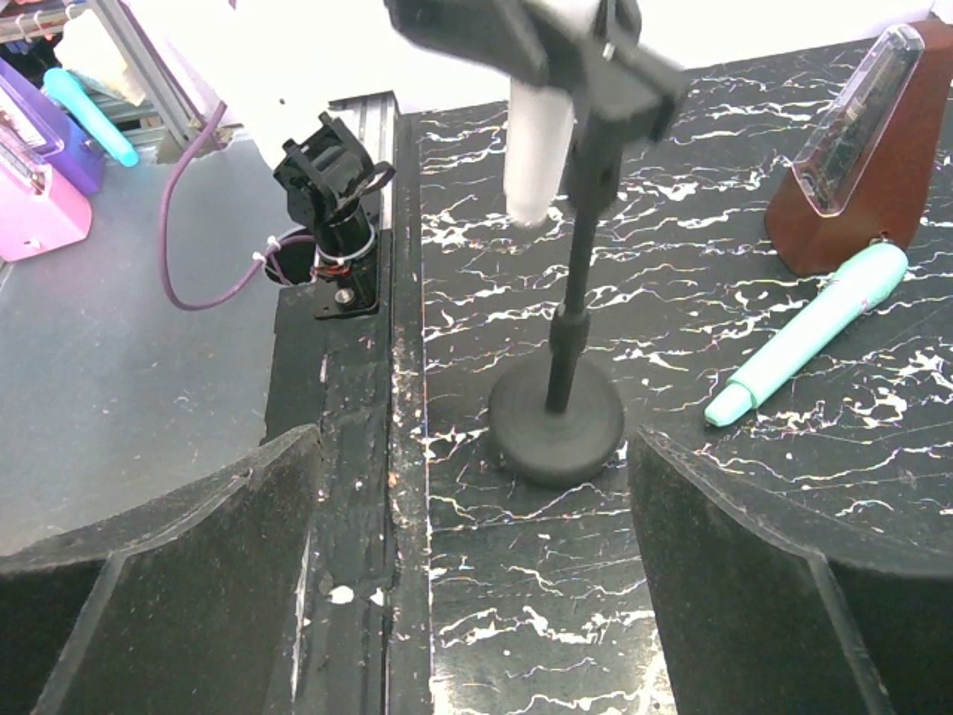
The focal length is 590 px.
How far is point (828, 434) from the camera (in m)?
0.460
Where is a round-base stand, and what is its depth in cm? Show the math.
Location: (560, 450)
Endpoints: (489, 420), (623, 420)
Size in the image = 623 - 489 = 134 px
Physical size ≈ 10.6 cm
Depth = focal length · physical size / size in the image = 590 · 10.6 / 134 = 46.7 cm
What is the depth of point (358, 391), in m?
0.554
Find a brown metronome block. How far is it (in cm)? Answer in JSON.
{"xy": [855, 186], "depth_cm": 48.3}
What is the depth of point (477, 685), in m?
0.395
